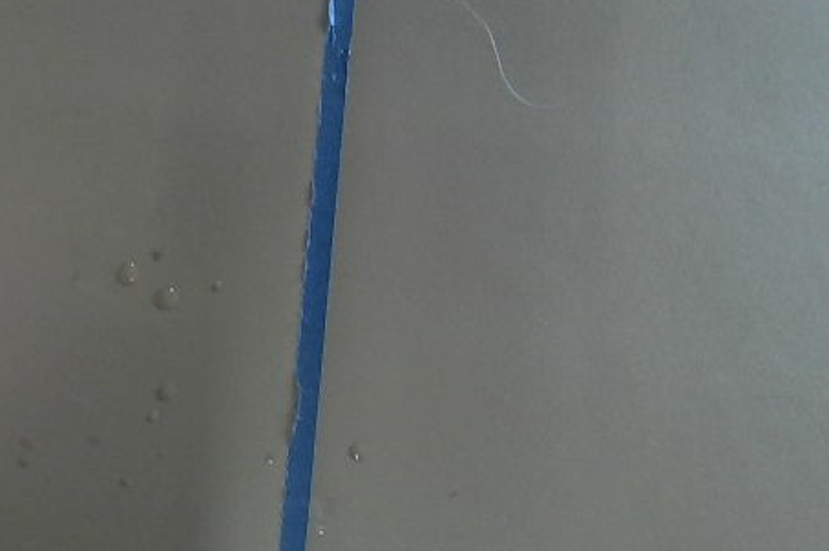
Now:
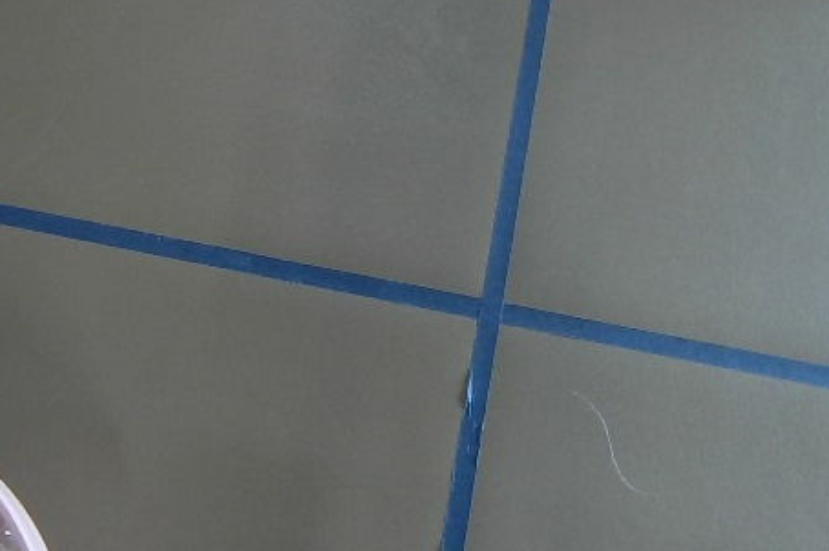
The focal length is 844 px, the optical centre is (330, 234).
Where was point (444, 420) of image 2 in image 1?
[305, 49]
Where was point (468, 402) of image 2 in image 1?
[331, 25]
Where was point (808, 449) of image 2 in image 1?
[722, 37]
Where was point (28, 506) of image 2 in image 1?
out of view
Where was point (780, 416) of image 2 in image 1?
[691, 3]
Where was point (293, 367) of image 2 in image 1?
[121, 7]
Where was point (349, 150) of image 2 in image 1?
out of view
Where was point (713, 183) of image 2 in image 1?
out of view
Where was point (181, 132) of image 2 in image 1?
out of view
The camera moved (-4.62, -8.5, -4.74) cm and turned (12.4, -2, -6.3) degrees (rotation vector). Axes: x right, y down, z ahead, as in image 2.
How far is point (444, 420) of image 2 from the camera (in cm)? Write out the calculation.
Match in image 1: (305, 49)
Lens distortion: small
Corrected for the turn = (305, 49) rotated by (-12.4, 2, 6.3) degrees = (345, 234)
Parallax in y = 234 - 420 = -186 px
Pixels from centre = 234 - 234 = 0 px
Depth = (focal length × move down - pixels from centre × move ahead) / parallax = (844 × (-8.5) - 0 × (-4.74)) / (-186) = (-7174 - 0) / (-186) = -7174 / (-186) = 38.6 cm
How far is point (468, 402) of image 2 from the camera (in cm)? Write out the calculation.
Match in image 1: (331, 25)
Lens distortion: small
Corrected for the turn = (331, 25) rotated by (-12.4, 2, 6.3) degrees = (372, 214)
Parallax in y = 214 - 402 = -188 px
Pixels from centre = 214 - 234 = -20 px
Depth = (focal length × move down - pixels from centre × move ahead) / parallax = (844 × (-8.5) - (-20) × (-4.74)) / (-188) = (-7174 - 94.8) / (-188) = -7268.8 / (-188) = 38.7 cm
